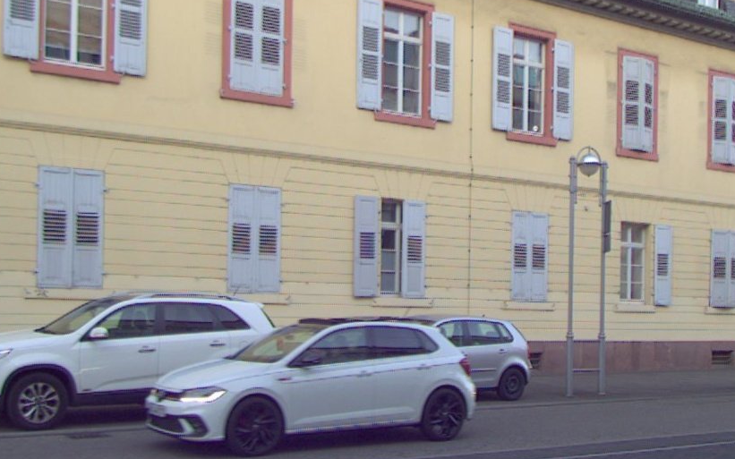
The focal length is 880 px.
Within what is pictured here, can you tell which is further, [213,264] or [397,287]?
[397,287]

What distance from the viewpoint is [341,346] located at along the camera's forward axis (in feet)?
33.5

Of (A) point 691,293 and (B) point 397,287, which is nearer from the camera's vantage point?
(B) point 397,287

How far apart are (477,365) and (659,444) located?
2.63 meters

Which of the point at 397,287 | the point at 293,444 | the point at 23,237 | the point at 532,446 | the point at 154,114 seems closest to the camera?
the point at 532,446

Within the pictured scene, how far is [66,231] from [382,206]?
8.58 metres

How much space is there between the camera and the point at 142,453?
355 inches

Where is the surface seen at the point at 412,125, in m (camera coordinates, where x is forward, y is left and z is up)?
(19.40, -0.97, 2.14)

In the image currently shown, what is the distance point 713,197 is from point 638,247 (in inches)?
120

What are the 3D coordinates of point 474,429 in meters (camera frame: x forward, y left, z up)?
(10.94, -1.34, -2.40)

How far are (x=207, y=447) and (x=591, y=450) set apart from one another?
4.06m

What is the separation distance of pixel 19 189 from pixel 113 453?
7.53m

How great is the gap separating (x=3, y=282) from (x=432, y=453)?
9.31 meters

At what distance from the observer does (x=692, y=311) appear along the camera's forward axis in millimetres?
23880

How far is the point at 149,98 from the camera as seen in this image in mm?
16343

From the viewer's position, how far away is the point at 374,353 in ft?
34.0

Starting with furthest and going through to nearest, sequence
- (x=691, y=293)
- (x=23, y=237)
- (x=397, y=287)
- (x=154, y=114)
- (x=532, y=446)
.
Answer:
(x=691, y=293)
(x=397, y=287)
(x=154, y=114)
(x=23, y=237)
(x=532, y=446)

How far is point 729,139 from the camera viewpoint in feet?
81.7

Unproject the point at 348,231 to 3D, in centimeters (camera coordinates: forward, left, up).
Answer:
(1841, 39, -5)

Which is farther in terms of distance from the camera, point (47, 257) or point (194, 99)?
point (194, 99)

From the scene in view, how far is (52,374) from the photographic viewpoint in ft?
36.7

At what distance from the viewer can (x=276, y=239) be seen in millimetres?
17534

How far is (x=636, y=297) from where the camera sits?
22.8 metres
